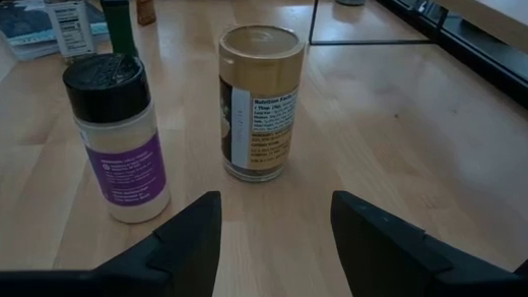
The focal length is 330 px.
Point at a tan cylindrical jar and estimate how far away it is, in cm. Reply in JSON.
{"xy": [261, 105], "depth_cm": 22.7}
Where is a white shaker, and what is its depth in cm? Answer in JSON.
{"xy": [119, 137], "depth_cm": 18.9}
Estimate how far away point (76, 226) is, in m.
0.24
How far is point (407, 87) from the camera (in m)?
0.41
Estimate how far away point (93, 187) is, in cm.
26.7
